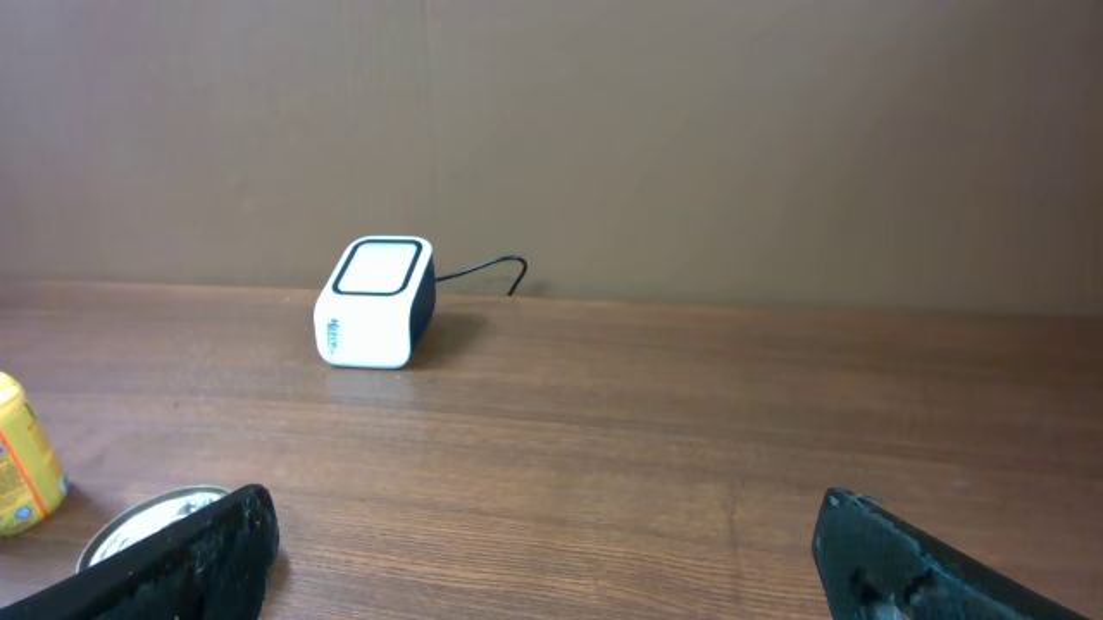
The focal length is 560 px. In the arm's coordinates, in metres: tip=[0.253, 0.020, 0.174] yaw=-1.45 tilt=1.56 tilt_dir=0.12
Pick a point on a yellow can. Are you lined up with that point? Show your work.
Yellow can: at (31, 476)
Where the gripper would land if lowered vertically: below the picture
Offset right in the picture: about -0.318 m
Offset up in the picture: about 0.189 m
Picture right, in the arm's axes = (cos(yaw), sin(yaw)) = (cos(-1.45), sin(-1.45)) = (0.121, -0.993)
Picture up, in the arm's axes = (-sin(yaw), cos(yaw)) = (0.993, 0.121)
Move = offset right * picture right + offset up * picture up = -0.318 * (0.121, -0.993) + 0.189 * (0.993, 0.121) = (0.149, 0.339) m
Target = tip + move = (0.253, 0.020) + (0.149, 0.339) = (0.402, 0.359) m
Length of the move = sqrt(0.149^2 + 0.339^2) = 0.370 m
Lined up (within 0.02 m)? 0.370 >= 0.02, so no
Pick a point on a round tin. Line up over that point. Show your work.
Round tin: at (169, 507)
Where the gripper would land if lowered vertically: below the picture
Offset right in the picture: about -0.215 m
Offset up in the picture: about 0.161 m
Picture right, in the arm's axes = (cos(yaw), sin(yaw)) = (cos(-1.45), sin(-1.45)) = (0.121, -0.993)
Picture up, in the arm's axes = (-sin(yaw), cos(yaw)) = (0.993, 0.121)
Move = offset right * picture right + offset up * picture up = -0.215 * (0.121, -0.993) + 0.161 * (0.993, 0.121) = (0.134, 0.233) m
Target = tip + move = (0.253, 0.020) + (0.134, 0.233) = (0.387, 0.253) m
Length of the move = sqrt(0.134^2 + 0.233^2) = 0.269 m
Lined up already (within 0.02 m)? 0.269 >= 0.02, so no
